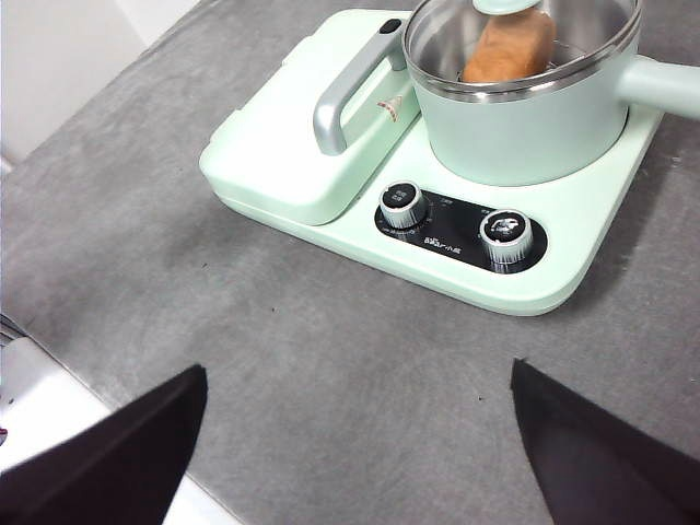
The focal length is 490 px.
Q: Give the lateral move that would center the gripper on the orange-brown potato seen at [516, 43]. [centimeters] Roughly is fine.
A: 11 cm right
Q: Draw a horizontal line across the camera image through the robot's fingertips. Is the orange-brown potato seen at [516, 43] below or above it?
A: above
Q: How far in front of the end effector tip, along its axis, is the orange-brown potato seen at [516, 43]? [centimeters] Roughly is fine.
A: ~27 cm
